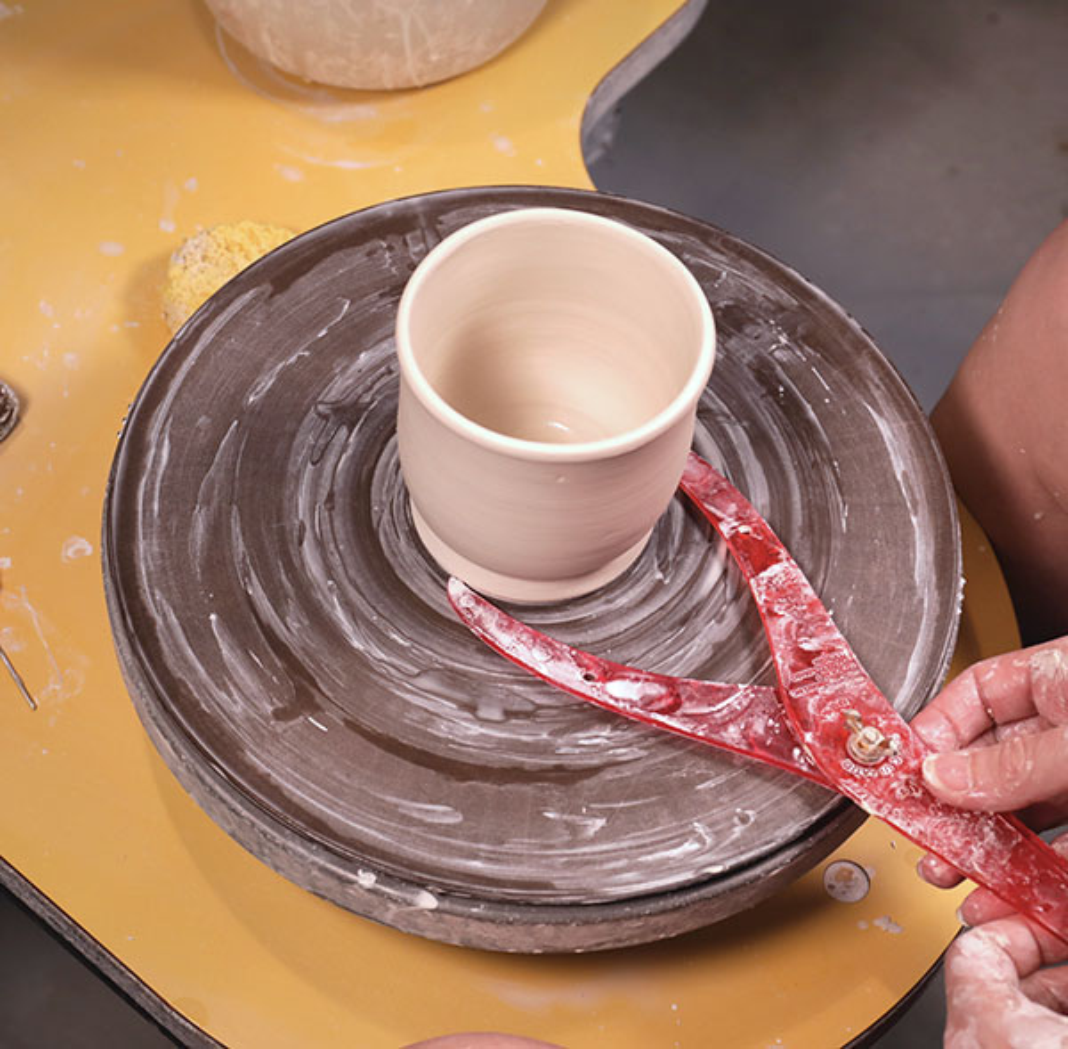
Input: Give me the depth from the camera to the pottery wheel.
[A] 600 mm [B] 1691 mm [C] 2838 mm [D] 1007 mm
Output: [A] 600 mm
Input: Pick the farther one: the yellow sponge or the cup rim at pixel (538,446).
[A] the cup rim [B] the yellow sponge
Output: [B] the yellow sponge
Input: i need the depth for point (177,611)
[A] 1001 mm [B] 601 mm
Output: [B] 601 mm
